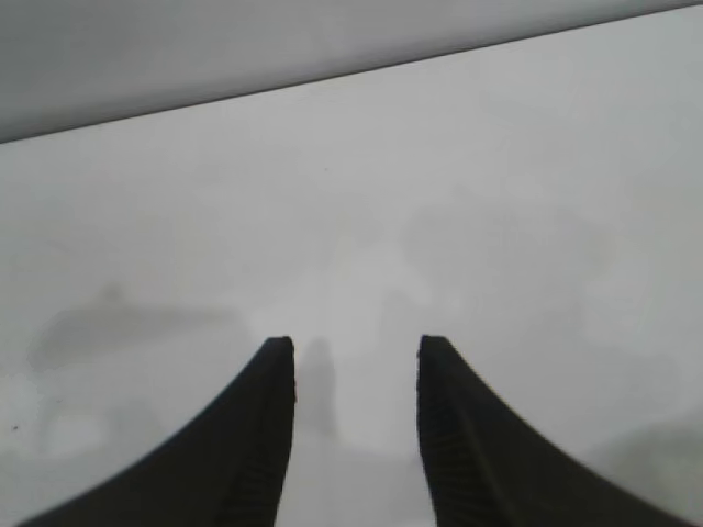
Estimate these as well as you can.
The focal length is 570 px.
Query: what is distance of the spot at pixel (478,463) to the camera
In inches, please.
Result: 2.9 inches
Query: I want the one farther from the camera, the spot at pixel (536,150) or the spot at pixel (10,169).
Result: the spot at pixel (536,150)
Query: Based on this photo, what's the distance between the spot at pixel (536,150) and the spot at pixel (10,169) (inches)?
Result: 9.4 inches
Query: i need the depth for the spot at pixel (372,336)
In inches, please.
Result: 9.6 inches
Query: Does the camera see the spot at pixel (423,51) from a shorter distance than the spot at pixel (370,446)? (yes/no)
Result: no
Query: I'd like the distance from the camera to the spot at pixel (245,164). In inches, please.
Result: 10.0 inches
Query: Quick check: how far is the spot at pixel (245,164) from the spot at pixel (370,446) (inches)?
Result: 5.2 inches
